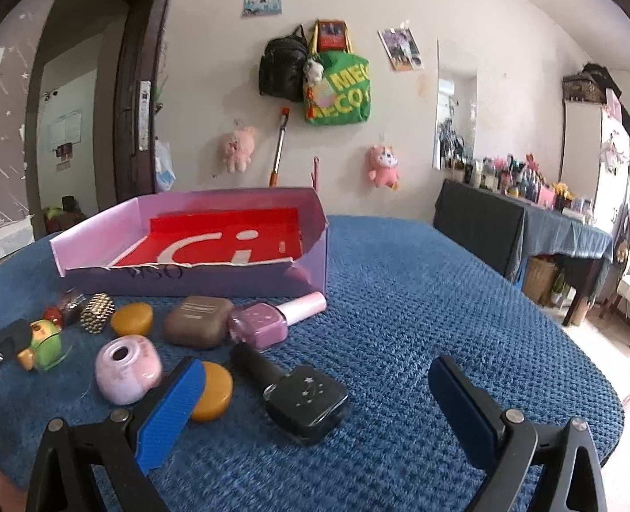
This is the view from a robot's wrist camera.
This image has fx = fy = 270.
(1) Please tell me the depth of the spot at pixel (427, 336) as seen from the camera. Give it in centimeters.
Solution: 19
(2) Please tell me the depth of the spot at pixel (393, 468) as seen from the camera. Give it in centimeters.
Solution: 9
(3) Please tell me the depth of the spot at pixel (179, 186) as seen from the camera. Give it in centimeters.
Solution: 134
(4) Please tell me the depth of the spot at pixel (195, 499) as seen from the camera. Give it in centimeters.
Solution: 7
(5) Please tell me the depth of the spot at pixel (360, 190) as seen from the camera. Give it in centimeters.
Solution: 144
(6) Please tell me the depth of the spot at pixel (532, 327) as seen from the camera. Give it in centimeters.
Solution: 19
